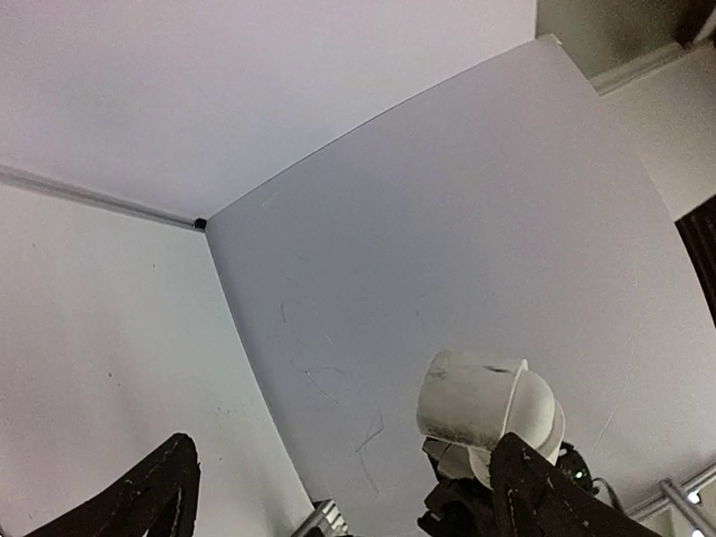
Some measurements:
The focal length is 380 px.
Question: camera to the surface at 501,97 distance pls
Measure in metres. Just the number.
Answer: 0.723

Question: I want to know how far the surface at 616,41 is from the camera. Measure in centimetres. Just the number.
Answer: 92.7

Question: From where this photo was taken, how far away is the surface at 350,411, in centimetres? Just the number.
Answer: 77.0

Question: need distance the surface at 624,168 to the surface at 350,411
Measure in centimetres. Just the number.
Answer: 77.1

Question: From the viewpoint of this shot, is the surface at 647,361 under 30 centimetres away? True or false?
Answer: false

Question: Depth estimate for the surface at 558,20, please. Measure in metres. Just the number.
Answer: 0.796

